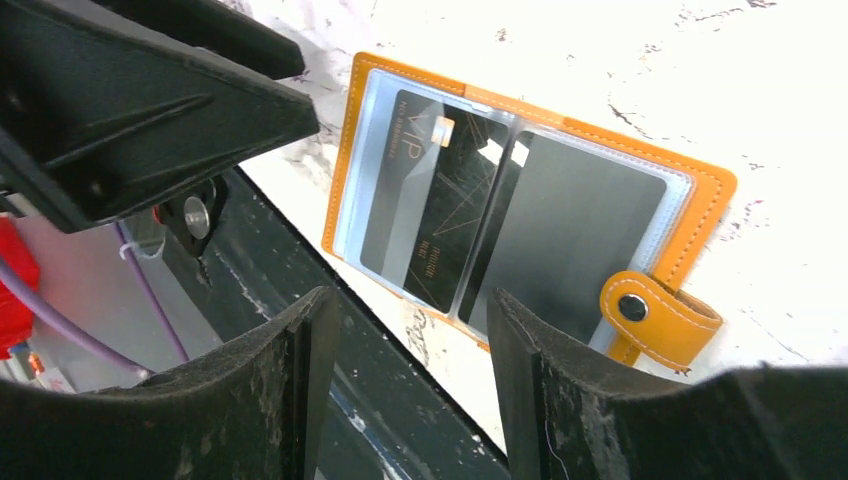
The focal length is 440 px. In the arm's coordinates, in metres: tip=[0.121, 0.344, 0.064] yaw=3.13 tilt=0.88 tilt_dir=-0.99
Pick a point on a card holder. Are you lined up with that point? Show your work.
Card holder: at (493, 194)
Spot straight below the gripper: (471, 271)
Offset right in the image ~ 0.010 m
Offset up in the image ~ 0.033 m
Image right, in the arm's axes = (cos(yaw), sin(yaw)) = (cos(3.13), sin(3.13)) = (-1.000, 0.012)
Image up, in the arm's axes = (-sin(yaw), cos(yaw)) = (-0.012, -1.000)
Move = offset right * image right + offset up * image up = 0.010 * (-1.000, 0.012) + 0.033 * (-0.012, -1.000) = (-0.010, -0.033) m
Target = tip + move = (0.121, 0.344) + (-0.010, -0.033) = (0.111, 0.311) m
Distance to move = sqrt((-0.010)**2 + (-0.033)**2) = 0.034 m
Lined up (within 0.02 m)? 0.034 >= 0.02, so no
